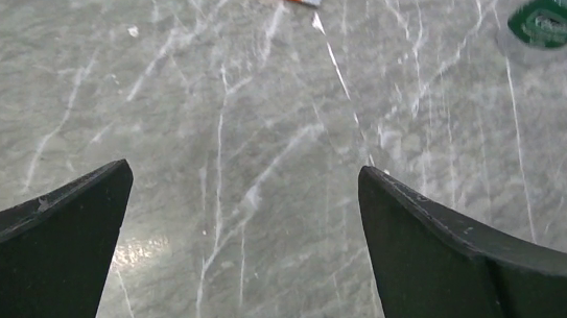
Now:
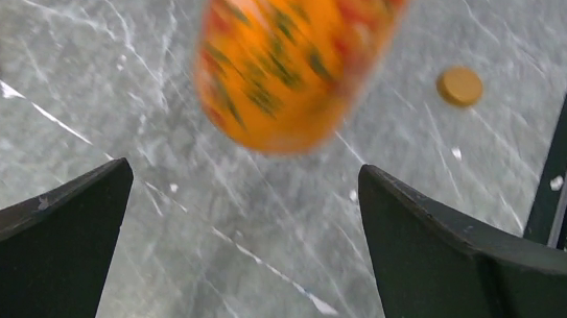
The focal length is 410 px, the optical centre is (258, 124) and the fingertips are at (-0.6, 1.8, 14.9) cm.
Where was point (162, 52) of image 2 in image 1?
[435, 72]
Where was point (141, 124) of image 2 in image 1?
[390, 112]
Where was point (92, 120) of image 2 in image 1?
[359, 83]
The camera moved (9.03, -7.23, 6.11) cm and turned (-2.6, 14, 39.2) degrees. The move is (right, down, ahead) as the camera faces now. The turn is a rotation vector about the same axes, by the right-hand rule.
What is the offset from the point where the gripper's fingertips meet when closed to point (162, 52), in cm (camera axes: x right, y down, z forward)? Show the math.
Match in image 1: (435, 72)
Lens distortion: small
With the camera's turn undone = (435, 72) rotated by (2.6, -14, -39.2) degrees = (260, -6)
Disparity in x = 260 - 162 = 98 px
Pixels from centre = 260 - 258 = 2 px
Depth = (focal length · move right - pixels from centre · move ahead) / disparity = (410 · 9.03 - 2 · 6.11) / 98 = (3702.3 - 12.22) / 98 = 3690.08 / 98 = 37.7 cm
Right of the camera = (x - centre x) · depth / focal length = (162 - 258) · 37.7 / 410 = -8.8 cm
Down from the camera = (y - centre y) · depth / focal length = (52 - 124) · 37.7 / 410 = -6.6 cm
Offset = (right, down, depth) - fingertips = (-8.8, -6.6, 37.7) - (-0.6, 1.8, 14.9) = (-8.2, -8.4, 22.8) cm
Is that point where the fingertips would close? no
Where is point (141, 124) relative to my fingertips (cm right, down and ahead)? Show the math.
Match in image 1: (390, 112)
Lens distortion: small
With the camera's turn undone = (390, 112) rotated by (2.6, -14, -39.2) degrees = (252, 50)
Disparity in x = 252 - 141 = 111 px
Pixels from centre = 252 - 258 = -6 px
Depth = (focal length · move right - pixels from centre · move ahead) / disparity = (410 · 9.03 - (-6) · 6.11) / 111 = (3702.3 - (-36.66)) / 111 = 3738.96 / 111 = 33.7 cm
Right of the camera = (x - centre x) · depth / focal length = (141 - 258) · 33.7 / 410 = -9.6 cm
Down from the camera = (y - centre y) · depth / focal length = (124 - 124) · 33.7 / 410 = 0.0 cm
Offset = (right, down, depth) - fingertips = (-9.6, 0.0, 33.7) - (-0.6, 1.8, 14.9) = (-9.0, -1.8, 18.8) cm
Is that point where the fingertips would close? no
